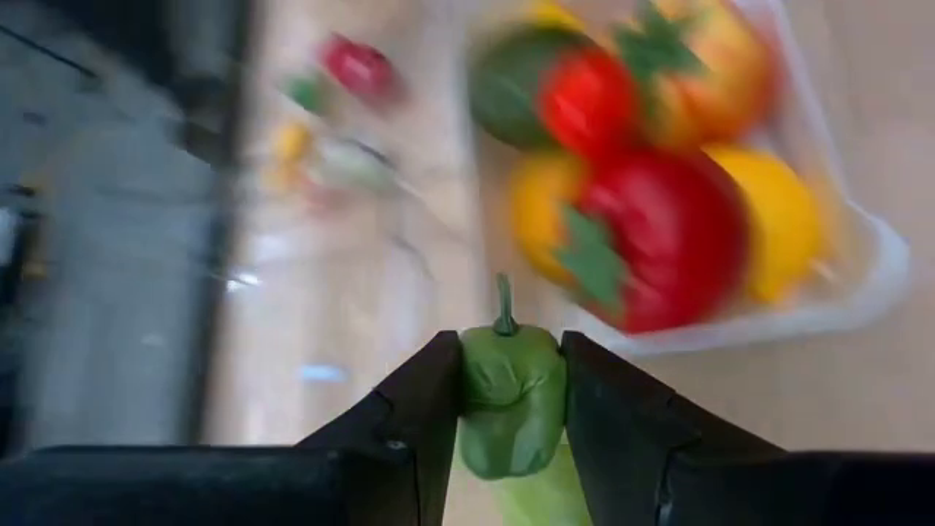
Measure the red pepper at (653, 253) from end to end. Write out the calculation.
Actual size ≈ 5.8 cm
Edges: (653, 152), (653, 330)
Size in the image = 330 - 152 = 178 px
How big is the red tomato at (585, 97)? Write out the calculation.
Actual size ≈ 3.3 cm
Edges: (555, 68), (626, 138)
Size in the image = √((626 - 555)² + (138 - 68)²) = 100 px
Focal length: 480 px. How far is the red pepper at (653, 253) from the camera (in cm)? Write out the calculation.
Distance from the camera = focal length × actual size / size in the image = 480 × 5.8 / 178 = 15.6 cm
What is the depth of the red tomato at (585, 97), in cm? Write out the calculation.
Distance from the camera = focal length × actual size / size in the image = 480 × 3.3 / 100 = 15.8 cm
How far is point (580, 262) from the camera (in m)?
0.165
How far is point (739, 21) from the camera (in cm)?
18.9
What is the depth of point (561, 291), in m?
0.254
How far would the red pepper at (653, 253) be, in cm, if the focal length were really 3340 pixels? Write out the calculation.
Distance from the camera = focal length × actual size / size in the image = 3340 × 5.8 / 178 = 108.8 cm
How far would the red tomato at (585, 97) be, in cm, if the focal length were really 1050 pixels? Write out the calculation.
Distance from the camera = focal length × actual size / size in the image = 1050 × 3.3 / 100 = 34.6 cm
